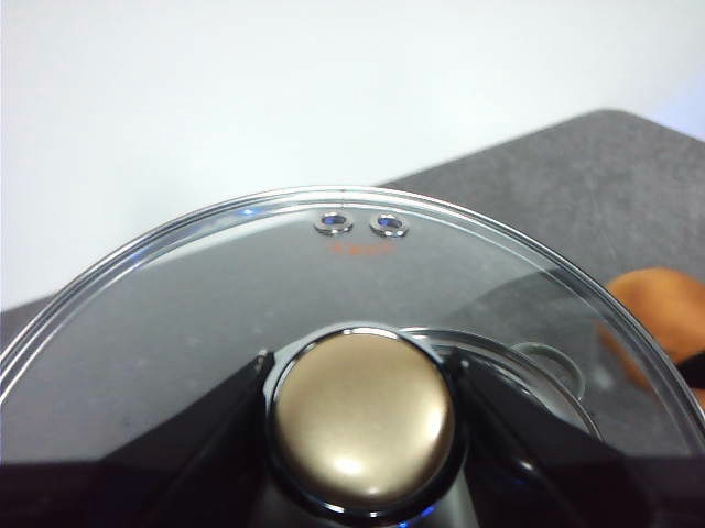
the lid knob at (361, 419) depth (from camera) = 10 centimetres.
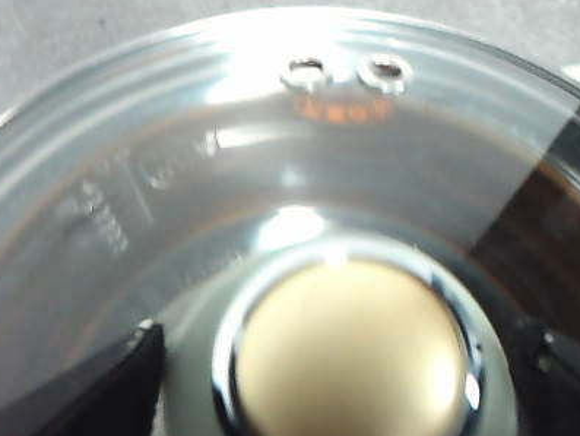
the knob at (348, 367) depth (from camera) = 11 centimetres.
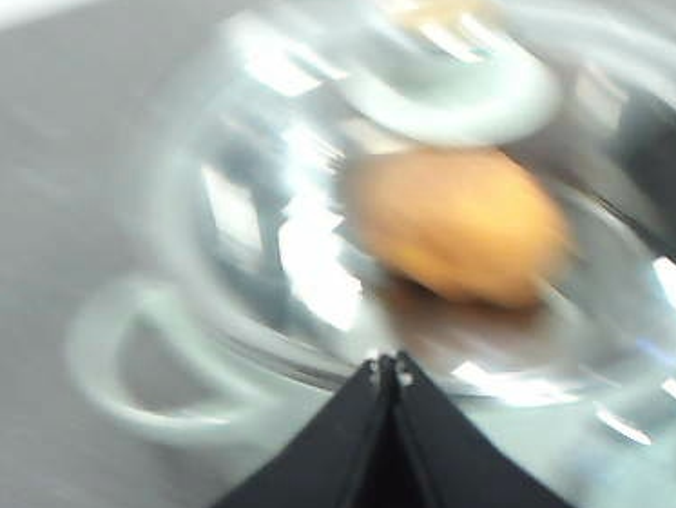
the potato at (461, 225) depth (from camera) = 34 centimetres.
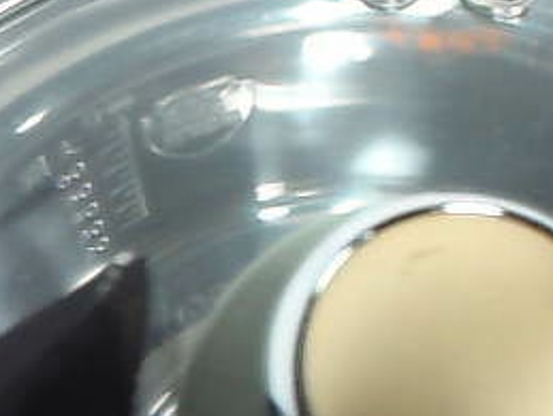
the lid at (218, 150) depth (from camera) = 21 centimetres.
